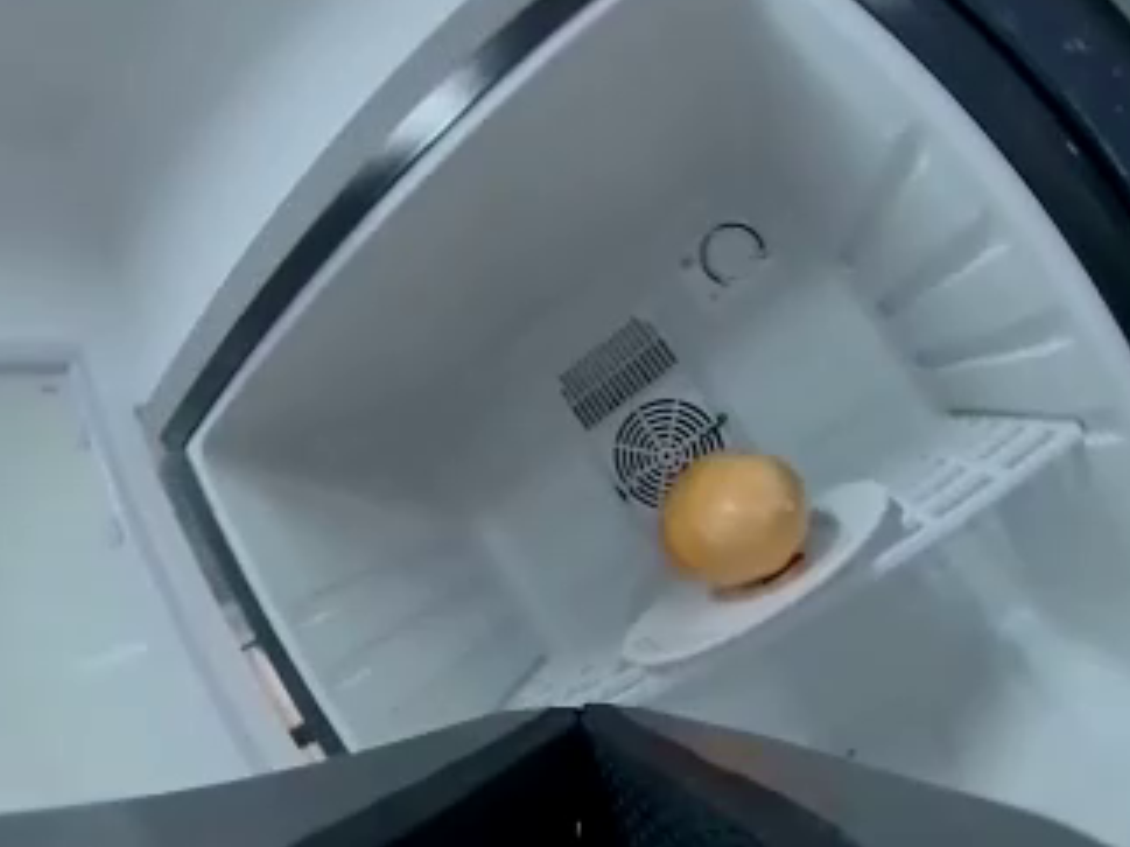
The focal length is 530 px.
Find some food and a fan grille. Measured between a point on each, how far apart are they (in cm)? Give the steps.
Food: pixel (739, 512), depth: about 23.2 cm
Fan grille: pixel (652, 446), depth: about 39.3 cm
Gap in the image plane: about 3.7 cm
Depth gap = 39.3 - 23.2 = 16.1 cm
Straight-line distance = sqrt(gap in the image plane^2 + depth gap^2) = sqrt(3.7^2 + 16.1^2) = 16.5 cm
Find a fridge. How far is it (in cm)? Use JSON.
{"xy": [886, 176], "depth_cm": 19.6}
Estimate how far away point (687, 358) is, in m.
0.38
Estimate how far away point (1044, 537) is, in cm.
25.1
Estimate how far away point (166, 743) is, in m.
1.06
